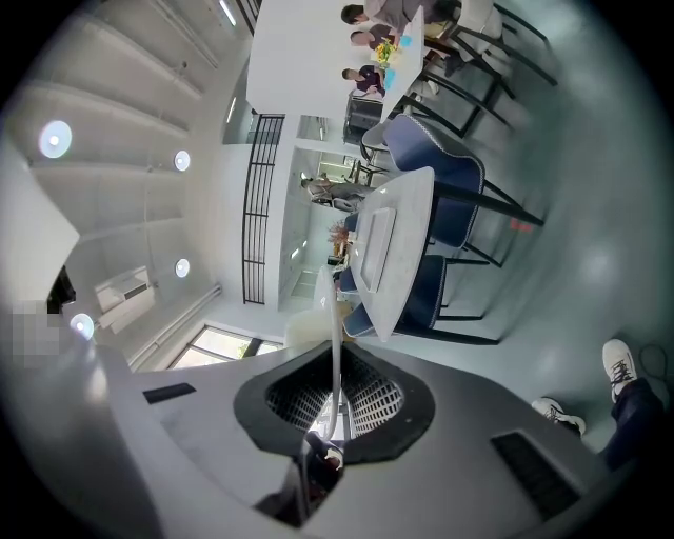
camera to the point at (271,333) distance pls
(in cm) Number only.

424.3

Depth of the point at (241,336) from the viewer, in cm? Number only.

411.9

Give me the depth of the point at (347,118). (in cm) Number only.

241.1

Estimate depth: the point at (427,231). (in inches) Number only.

16.0

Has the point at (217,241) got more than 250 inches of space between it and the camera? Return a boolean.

false

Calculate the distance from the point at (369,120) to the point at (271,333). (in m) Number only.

5.641

